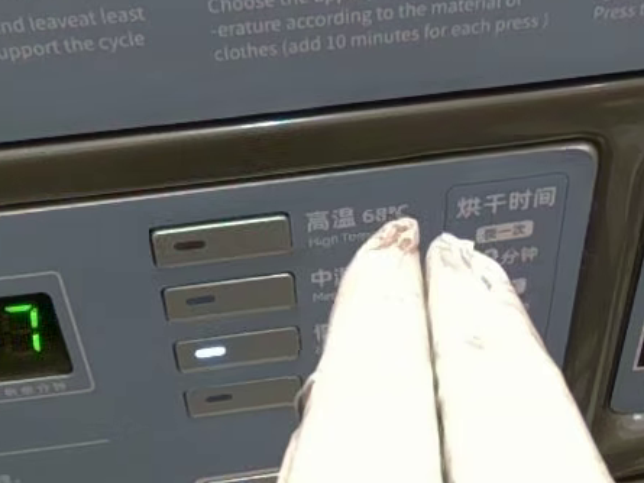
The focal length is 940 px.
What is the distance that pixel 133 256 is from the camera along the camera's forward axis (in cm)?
23.2

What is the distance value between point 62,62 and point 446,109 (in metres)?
0.085

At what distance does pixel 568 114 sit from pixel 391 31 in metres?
0.049

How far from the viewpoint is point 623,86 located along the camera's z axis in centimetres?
22.2

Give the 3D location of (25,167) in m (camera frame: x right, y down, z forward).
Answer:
(-0.066, -0.016, 0.214)

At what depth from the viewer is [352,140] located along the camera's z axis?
0.725 ft

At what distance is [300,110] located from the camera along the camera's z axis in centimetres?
21.5

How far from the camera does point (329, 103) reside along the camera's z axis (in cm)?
21.5

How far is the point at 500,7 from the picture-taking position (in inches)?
8.14

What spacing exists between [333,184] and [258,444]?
0.094 m

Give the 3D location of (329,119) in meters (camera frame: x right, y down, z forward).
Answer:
(0.002, -0.027, 0.217)

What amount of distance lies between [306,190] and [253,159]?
0.015 m

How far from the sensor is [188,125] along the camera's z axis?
0.214 meters

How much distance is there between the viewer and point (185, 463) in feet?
0.918

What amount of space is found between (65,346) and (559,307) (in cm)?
13.6

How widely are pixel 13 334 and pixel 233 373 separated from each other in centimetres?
5.9

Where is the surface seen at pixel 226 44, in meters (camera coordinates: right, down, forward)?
(-0.020, -0.041, 0.204)

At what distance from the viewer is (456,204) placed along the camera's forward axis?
0.236 m
